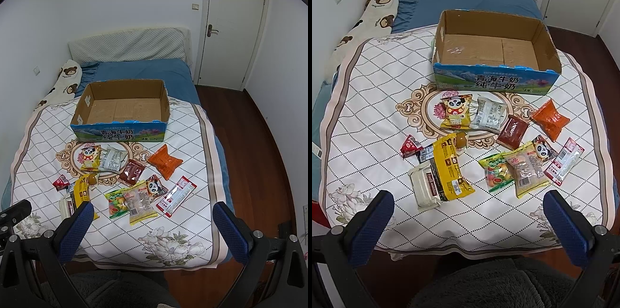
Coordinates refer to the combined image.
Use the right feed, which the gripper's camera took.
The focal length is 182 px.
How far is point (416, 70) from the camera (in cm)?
44.1
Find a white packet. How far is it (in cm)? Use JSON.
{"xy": [423, 189], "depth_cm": 37.4}
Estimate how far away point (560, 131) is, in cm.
42.8
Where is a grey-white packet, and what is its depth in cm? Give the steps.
Pixel: (488, 116)
Edges: (476, 112), (505, 120)
Size in the image = sqrt((505 - 476)^2 + (120 - 112)^2) = 30 px
True size: about 7.1 cm
Distance from the camera = focal length * true size / size in the image = 182 * 7.1 / 30 = 43.1 cm
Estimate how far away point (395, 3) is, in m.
1.103
